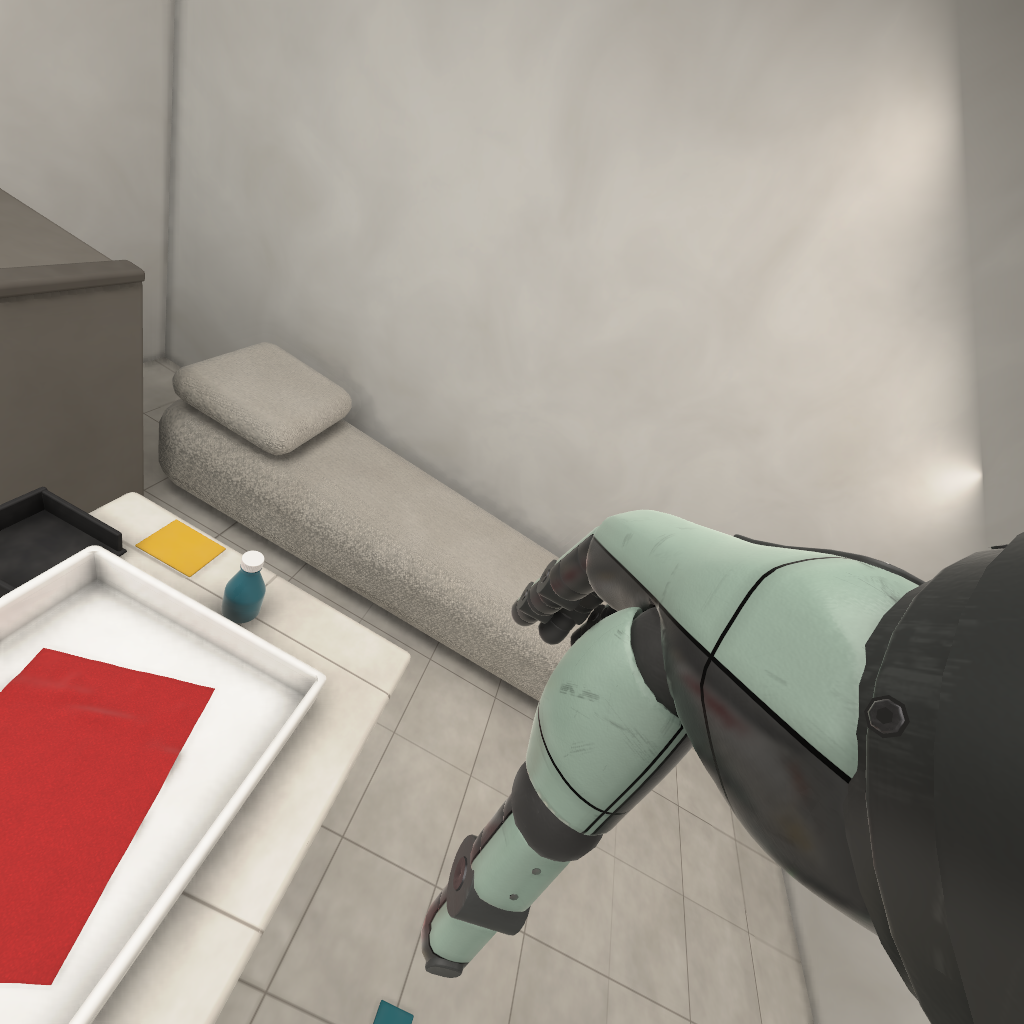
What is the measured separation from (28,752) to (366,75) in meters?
1.75

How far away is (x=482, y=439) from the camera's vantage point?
184.3cm

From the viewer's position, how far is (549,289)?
4.823ft

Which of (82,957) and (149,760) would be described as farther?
(149,760)

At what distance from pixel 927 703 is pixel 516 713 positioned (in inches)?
72.39

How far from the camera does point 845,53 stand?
1038mm

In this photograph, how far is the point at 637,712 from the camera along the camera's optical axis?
0.263ft

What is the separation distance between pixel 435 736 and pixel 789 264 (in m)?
1.86

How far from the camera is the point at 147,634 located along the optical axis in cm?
60.2

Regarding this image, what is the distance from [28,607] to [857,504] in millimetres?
2151

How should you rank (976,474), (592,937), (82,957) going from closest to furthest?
(82,957) < (592,937) < (976,474)

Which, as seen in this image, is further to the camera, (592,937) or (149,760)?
(592,937)

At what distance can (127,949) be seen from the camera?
383mm

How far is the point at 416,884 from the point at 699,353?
5.973 feet

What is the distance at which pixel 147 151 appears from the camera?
4.819ft

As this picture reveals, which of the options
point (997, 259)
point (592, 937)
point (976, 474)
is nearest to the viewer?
point (997, 259)

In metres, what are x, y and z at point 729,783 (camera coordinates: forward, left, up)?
(0.063, -0.031, -0.039)

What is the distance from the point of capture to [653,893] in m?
1.51

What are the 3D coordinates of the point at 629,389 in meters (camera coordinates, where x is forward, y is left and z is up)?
(1.581, -0.428, 0.446)

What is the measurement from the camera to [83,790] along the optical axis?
0.48 meters

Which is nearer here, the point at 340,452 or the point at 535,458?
the point at 340,452

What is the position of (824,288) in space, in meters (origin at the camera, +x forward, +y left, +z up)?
(1.286, -0.925, 0.661)

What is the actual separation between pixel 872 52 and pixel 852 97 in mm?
79
